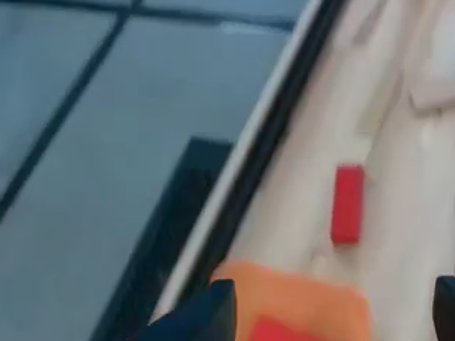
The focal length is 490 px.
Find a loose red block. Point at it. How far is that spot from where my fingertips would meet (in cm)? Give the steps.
Where the fingertips would meet: at (334, 301), depth ~ 11.0 cm
Loose red block: at (348, 202), depth ~ 44.6 cm
Ahead = object depth - fingertip depth = 44.6 - 11.0 = 33.6 cm
Right of the fingertips ~ 4.4 cm
Down from the fingertips ~ -3.1 cm
Total distance = sqrt(ahead**2 + right**2 + down**2) = sqrt(33.6**2 + 4.4**2 + (-3.1)**2) = 34.0 cm
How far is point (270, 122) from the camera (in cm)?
51.5
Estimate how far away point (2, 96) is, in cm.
206.2
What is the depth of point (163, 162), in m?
1.657
